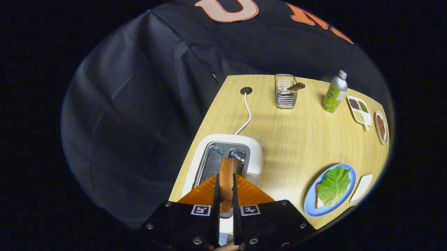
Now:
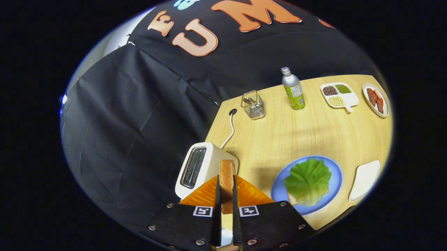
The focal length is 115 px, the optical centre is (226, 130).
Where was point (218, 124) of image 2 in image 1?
[224, 101]
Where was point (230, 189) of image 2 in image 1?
on the gripper
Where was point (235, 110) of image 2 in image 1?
[249, 89]
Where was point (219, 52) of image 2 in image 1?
[250, 23]
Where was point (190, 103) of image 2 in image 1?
[183, 70]
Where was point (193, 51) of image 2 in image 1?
[216, 15]
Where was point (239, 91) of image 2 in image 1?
[248, 69]
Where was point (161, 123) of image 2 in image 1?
[142, 91]
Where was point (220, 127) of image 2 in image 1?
[227, 105]
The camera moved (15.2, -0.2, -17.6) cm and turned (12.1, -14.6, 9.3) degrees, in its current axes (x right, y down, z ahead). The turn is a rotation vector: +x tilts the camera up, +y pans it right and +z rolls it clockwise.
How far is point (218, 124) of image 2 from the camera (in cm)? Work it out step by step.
Same point in image 1: (224, 101)
Lens distortion: too large to triangulate
Depth ≈ 68.5 cm
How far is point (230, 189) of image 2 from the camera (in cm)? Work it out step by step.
Same point in image 1: it moves with the camera, so can't triangulate
Depth ≈ 11.2 cm
